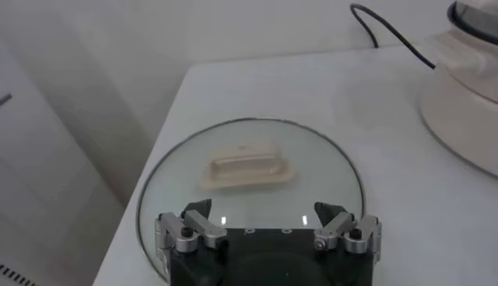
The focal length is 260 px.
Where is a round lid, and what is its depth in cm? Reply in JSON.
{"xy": [260, 206], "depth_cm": 30.5}
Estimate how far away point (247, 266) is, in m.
0.130
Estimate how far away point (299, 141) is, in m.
0.384
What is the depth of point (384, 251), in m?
0.256
